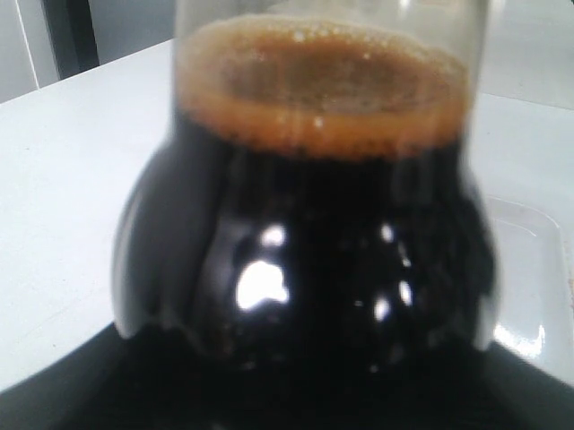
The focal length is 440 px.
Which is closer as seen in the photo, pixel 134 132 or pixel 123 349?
pixel 123 349

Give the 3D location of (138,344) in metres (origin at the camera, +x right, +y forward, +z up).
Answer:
(-0.029, 0.089, -0.030)

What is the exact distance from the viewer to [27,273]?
0.29m

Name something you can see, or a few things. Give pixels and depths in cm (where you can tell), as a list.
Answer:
- tray [529, 270]: 31.1 cm
- dark liquid [323, 270]

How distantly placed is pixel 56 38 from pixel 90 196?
2.699 ft

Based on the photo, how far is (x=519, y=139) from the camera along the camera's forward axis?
49.4 cm

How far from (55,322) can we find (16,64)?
2.899 ft

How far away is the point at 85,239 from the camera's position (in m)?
0.32

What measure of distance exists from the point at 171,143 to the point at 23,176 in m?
0.12

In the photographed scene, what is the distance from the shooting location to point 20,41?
938 mm

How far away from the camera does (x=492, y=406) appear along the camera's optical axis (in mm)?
68

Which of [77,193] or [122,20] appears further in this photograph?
[122,20]

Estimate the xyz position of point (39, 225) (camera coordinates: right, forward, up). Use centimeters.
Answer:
(-18.3, 33.1, -2.2)

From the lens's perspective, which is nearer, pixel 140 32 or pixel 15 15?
pixel 15 15

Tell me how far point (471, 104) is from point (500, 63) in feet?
0.70

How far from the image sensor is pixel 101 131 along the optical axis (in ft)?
1.46

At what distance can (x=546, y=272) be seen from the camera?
0.31 metres

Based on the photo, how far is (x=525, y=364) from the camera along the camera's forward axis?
0.260 ft
